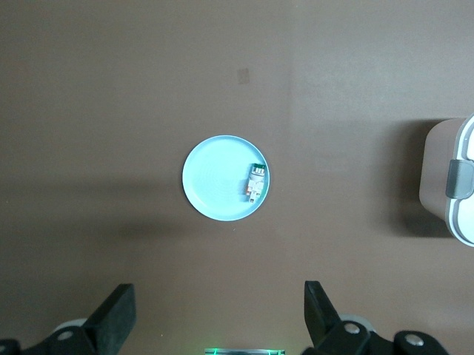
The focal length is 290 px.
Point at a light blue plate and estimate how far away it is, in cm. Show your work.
Pixel: (215, 194)
Endpoints: (181, 178), (269, 178)
Apparent span = 269 − 181 = 88 px
True span ≈ 18.9 cm
Depth = focal length × true span / apparent span = 290 × 18.9 / 88 = 62.3 cm
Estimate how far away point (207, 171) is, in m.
0.621
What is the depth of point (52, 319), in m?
0.705
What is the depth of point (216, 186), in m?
0.627
